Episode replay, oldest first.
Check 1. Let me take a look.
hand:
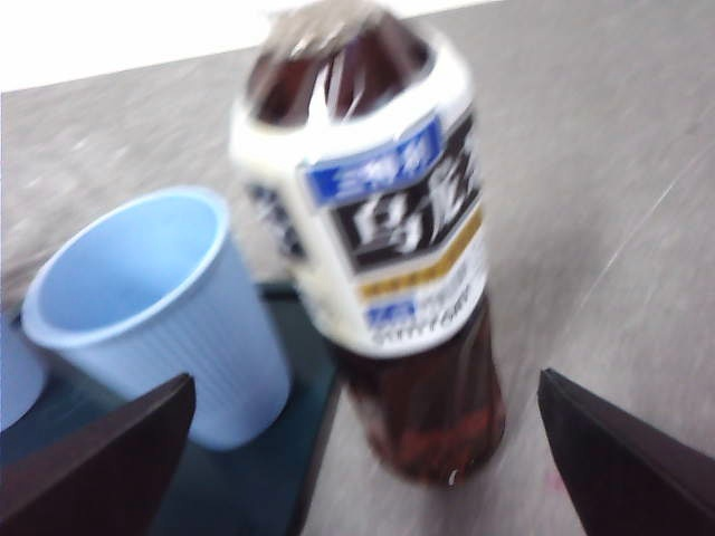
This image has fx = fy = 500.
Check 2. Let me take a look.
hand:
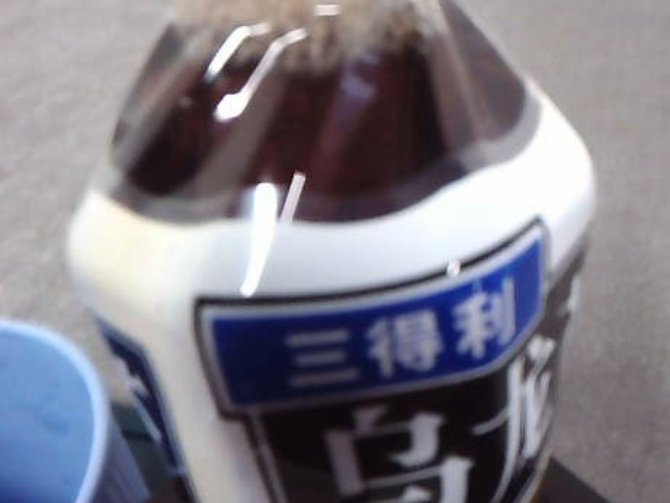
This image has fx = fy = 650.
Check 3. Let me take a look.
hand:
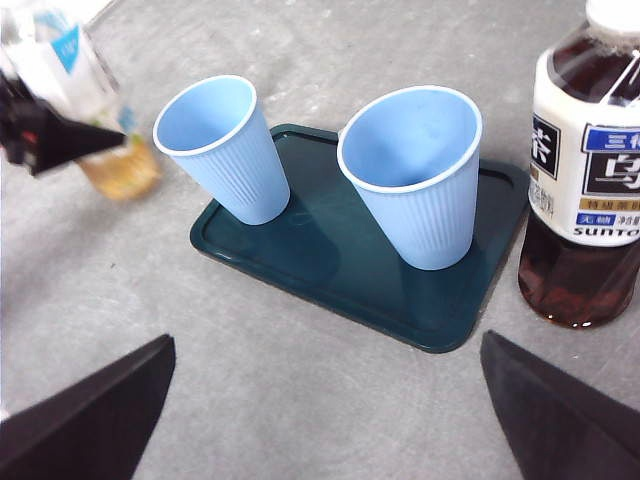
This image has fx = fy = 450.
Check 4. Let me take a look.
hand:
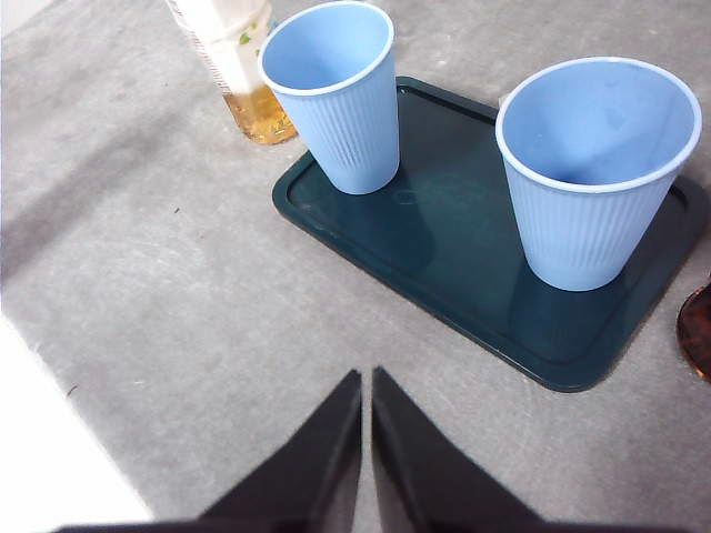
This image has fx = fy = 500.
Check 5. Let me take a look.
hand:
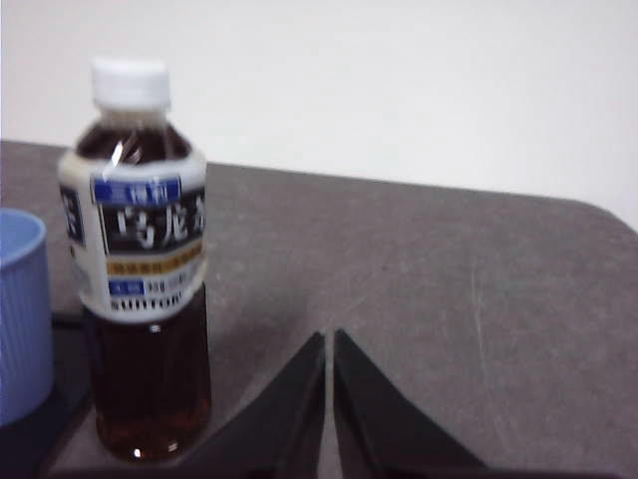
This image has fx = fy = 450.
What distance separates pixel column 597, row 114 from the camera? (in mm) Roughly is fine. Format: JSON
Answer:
{"estimate_mm": 671}
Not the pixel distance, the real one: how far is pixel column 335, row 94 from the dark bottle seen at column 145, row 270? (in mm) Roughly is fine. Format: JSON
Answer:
{"estimate_mm": 525}
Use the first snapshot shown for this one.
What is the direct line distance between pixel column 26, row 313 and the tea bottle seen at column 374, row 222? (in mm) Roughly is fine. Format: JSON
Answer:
{"estimate_mm": 154}
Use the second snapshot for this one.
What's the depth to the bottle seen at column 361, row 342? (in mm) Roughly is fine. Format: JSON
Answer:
{"estimate_mm": 61}
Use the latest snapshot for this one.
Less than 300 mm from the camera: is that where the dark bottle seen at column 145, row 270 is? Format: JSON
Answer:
{"estimate": true}
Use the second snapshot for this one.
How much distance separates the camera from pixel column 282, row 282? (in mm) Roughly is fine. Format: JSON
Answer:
{"estimate_mm": 61}
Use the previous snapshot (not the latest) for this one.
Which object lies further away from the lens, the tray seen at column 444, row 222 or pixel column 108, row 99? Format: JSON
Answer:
{"estimate": "pixel column 108, row 99"}
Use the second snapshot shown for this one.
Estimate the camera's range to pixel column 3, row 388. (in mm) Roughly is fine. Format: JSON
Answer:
{"estimate_mm": 165}
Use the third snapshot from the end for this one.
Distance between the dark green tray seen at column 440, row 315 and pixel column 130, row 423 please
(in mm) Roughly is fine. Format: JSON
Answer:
{"estimate_mm": 240}
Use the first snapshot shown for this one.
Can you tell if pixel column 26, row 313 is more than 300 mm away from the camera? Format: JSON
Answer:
{"estimate": false}
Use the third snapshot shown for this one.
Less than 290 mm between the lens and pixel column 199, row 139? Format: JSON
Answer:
{"estimate": false}
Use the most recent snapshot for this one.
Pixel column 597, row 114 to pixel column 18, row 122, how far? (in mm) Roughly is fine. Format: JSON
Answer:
{"estimate_mm": 867}
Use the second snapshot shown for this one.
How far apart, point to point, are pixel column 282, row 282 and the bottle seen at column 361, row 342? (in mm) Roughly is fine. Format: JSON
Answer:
{"estimate_mm": 9}
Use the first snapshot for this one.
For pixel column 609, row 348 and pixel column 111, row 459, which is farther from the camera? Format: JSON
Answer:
{"estimate": "pixel column 609, row 348"}
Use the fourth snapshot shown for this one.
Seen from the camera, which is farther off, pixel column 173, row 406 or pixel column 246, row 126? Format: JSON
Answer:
{"estimate": "pixel column 246, row 126"}
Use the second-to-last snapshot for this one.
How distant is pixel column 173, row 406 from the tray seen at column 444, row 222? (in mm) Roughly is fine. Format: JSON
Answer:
{"estimate_mm": 215}
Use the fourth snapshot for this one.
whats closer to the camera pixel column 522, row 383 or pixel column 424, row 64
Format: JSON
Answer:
{"estimate": "pixel column 522, row 383"}
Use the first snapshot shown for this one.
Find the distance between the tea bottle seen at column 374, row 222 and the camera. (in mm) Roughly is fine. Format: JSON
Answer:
{"estimate_mm": 121}
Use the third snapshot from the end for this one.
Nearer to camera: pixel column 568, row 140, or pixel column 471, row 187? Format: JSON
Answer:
{"estimate": "pixel column 568, row 140"}
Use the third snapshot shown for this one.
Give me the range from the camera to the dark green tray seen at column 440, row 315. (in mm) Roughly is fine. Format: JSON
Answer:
{"estimate_mm": 307}
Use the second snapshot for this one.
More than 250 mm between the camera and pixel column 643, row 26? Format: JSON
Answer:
{"estimate": true}
